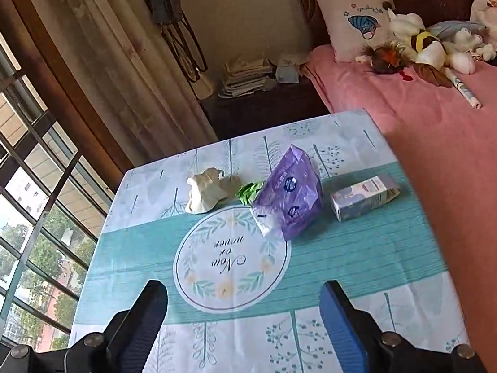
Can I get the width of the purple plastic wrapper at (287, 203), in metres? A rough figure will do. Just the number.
0.10
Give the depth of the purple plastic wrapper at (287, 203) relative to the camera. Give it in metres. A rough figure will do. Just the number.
0.43
